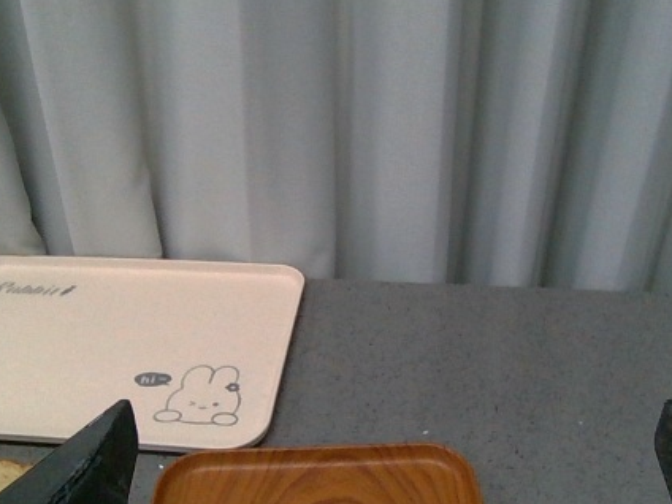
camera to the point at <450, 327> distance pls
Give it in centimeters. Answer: 60.9 cm
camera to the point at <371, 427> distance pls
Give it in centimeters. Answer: 49.0 cm
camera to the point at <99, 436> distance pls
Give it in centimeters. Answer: 8.6 cm
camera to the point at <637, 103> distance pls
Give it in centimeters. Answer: 59.0 cm
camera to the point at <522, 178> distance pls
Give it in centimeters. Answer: 63.1 cm
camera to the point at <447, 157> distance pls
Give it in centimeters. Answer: 62.4 cm
